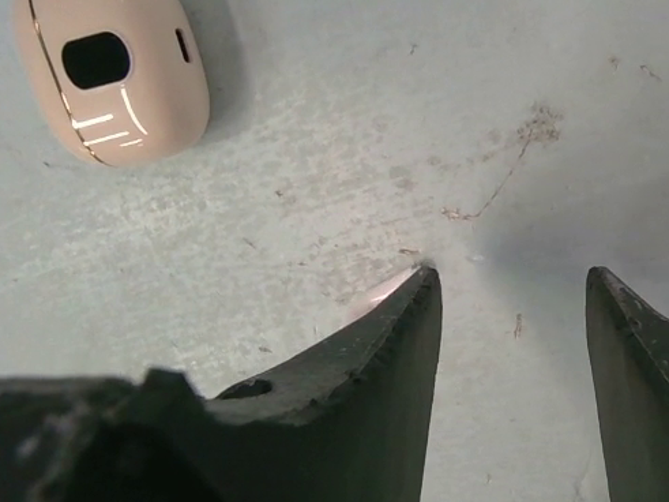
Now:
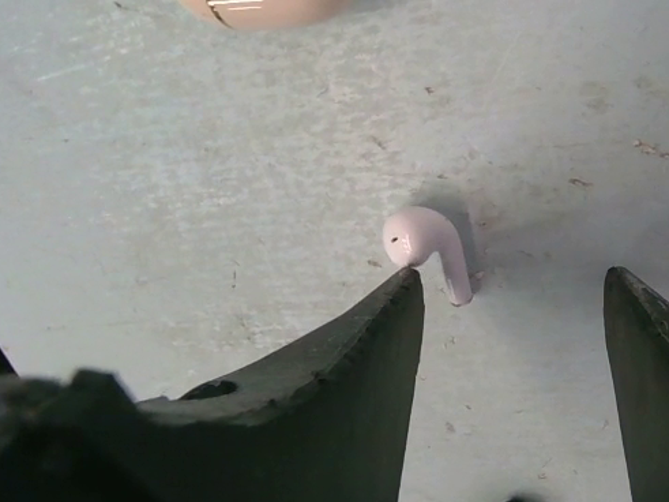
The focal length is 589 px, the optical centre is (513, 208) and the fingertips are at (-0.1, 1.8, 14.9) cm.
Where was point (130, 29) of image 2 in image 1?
[56, 181]
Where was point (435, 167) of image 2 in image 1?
[295, 256]
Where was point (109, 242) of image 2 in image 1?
[57, 363]
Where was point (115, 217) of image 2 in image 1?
[58, 341]
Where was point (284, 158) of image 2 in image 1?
[181, 268]
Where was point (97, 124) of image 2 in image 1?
[38, 262]
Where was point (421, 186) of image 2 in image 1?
[288, 274]
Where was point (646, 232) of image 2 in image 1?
[471, 287]
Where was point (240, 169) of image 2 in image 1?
[149, 282]
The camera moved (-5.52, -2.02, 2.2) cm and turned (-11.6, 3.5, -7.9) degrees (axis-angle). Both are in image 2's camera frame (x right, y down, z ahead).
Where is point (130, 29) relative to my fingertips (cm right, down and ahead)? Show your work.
Match in image 1: (56, 181)
Lens distortion: small
Corrected for the turn = (56, 181) rotated by (11.6, -3.5, 7.9) degrees = (-9, -18)
Parallax in x = -9 - 130 = -139 px
Pixels from centre = -9 - 513 = -522 px
Depth = (focal length * move right - pixels from centre * move ahead) / parallax = (589 * (-5.52) - (-522) * 2.2) / (-139) = (-3251.28 - (-1148.4)) / (-139) = -2102.88 / (-139) = 15.1 cm
Right of the camera: about -10.0 cm
Down from the camera: about -4.6 cm
Offset = (right, down, depth) - fingertips = (-10.0, -4.6, 15.1) - (-0.1, 1.8, 14.9) = (-9.9, -6.4, 0.2) cm
Between the fingers? no
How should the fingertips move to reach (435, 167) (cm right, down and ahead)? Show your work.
Match in image 1: (295, 256)
Lens distortion: small
Corrected for the turn = (295, 256) rotated by (11.6, -3.5, 7.9) degrees = (254, 102)
Parallax in x = 254 - 435 = -181 px
Pixels from centre = 254 - 513 = -259 px
Depth = (focal length * move right - pixels from centre * move ahead) / parallax = (589 * (-5.52) - (-259) * 2.2) / (-181) = (-3251.28 - (-569.8)) / (-181) = -2681.48 / (-181) = 14.8 cm
Right of the camera = (x - centre x) * depth / focal length = (435 - 513) * 14.8 / 589 = -2.0 cm
Down from the camera = (y - centre y) * depth / focal length = (167 - 208) * 14.8 / 589 = -1.0 cm
Offset = (right, down, depth) - fingertips = (-2.0, -1.0, 14.8) - (-0.1, 1.8, 14.9) = (-1.9, -2.8, -0.1) cm
Between the fingers? no
